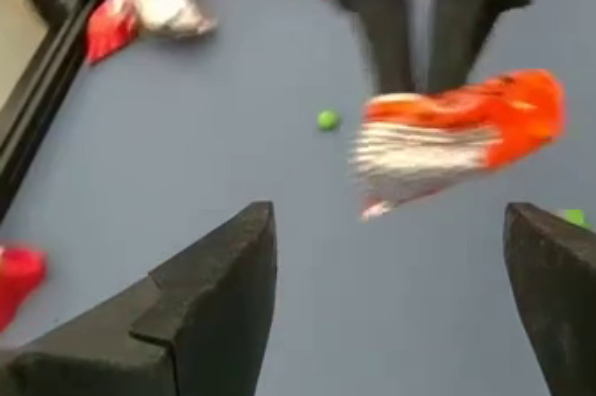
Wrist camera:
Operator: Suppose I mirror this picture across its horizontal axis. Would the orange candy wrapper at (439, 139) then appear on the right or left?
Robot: right
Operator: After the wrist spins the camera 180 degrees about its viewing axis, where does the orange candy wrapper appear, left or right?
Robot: left
